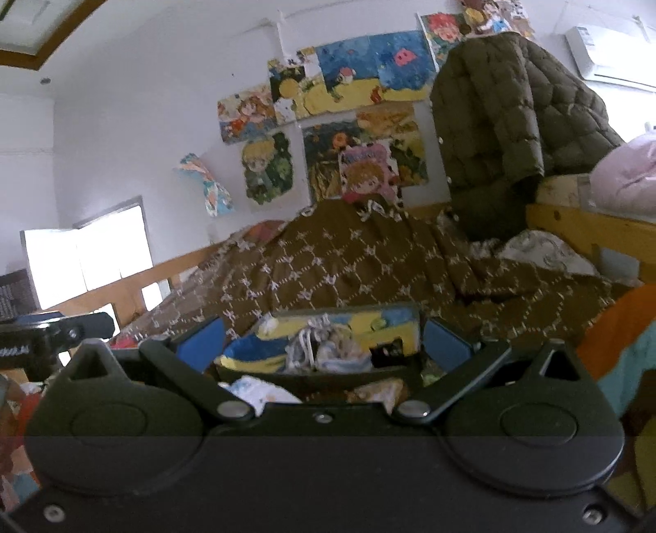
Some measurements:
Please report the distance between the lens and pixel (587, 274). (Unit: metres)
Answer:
0.394
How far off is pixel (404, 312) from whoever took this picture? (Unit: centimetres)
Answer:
65.7
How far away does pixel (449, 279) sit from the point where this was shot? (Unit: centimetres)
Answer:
69.0
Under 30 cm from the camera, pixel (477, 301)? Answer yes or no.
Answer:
No
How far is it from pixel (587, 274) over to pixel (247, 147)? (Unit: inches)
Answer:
57.0
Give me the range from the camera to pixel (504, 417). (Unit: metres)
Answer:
0.045
